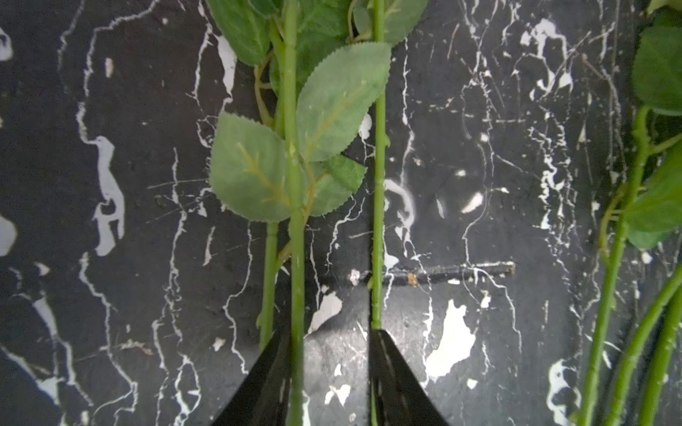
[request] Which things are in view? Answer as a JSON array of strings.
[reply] ["green stems", "green leaves", "black surface with white veins", "black gripper fingers"]
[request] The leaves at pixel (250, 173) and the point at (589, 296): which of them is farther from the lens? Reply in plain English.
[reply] The point at (589, 296) sits farther back.
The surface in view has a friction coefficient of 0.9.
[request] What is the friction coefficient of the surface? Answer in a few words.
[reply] 0.9
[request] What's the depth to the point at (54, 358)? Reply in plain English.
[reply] About 11.0 centimetres.
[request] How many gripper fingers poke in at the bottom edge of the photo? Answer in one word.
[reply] Two
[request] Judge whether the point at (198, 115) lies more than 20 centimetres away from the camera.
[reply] No.
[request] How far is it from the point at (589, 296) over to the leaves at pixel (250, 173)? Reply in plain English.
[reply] ~20.5 centimetres
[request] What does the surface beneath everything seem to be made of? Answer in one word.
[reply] Marble
